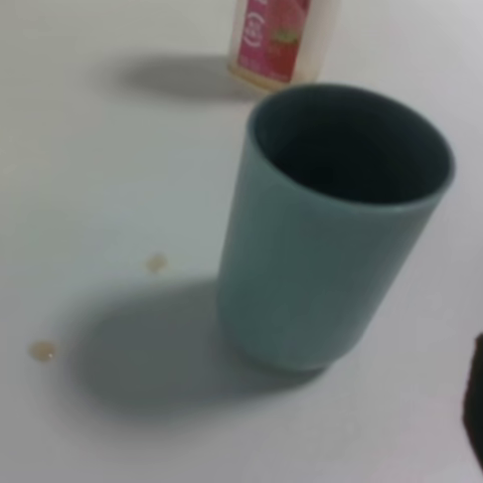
Which is it for the teal cup to reach the bottle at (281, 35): farther from the camera, or closer to it?
(a) closer (b) farther

b

If the fingers spread to 0.16m, is the teal cup too wide for them?
(a) No (b) Yes

a

Which way sideways should the teal cup move so that it sits halfway across the photo horizontally?
(a) right (b) left

b

Should the bottle go down or up in the frame in order to reach the teal cup?
(a) down (b) up

a

